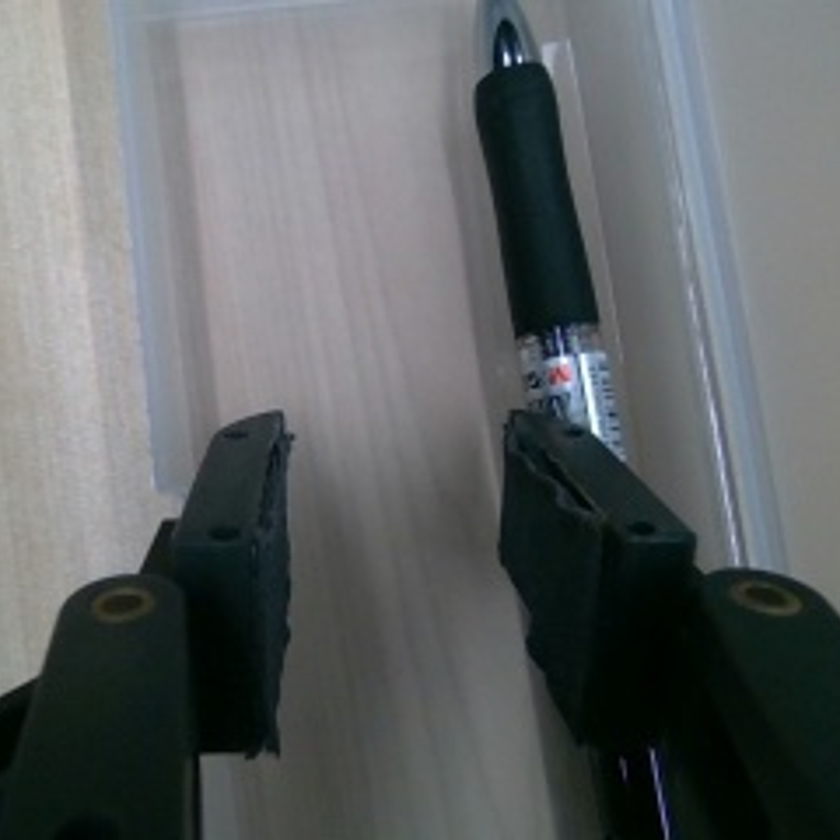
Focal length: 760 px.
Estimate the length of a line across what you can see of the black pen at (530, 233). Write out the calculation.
Physical size ≈ 1.1 cm
Edges: (502, 239), (577, 224)
Size in pixels = √((577 - 502)² + (239 - 224)²) = 76 px
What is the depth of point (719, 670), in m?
0.062
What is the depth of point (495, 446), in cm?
11.4
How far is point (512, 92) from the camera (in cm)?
11.4
